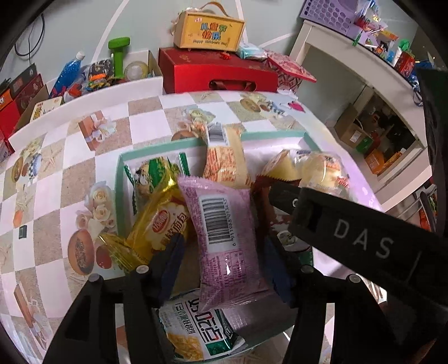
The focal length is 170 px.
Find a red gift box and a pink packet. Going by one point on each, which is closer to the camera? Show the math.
Red gift box: pixel (193, 70), depth ≈ 32.7 cm
Pink packet: pixel (220, 210), depth ≈ 11.7 cm
Depths: 11.7 < 32.7
Answer: pink packet
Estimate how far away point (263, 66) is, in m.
0.432
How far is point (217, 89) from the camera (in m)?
0.390
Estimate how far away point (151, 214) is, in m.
0.124
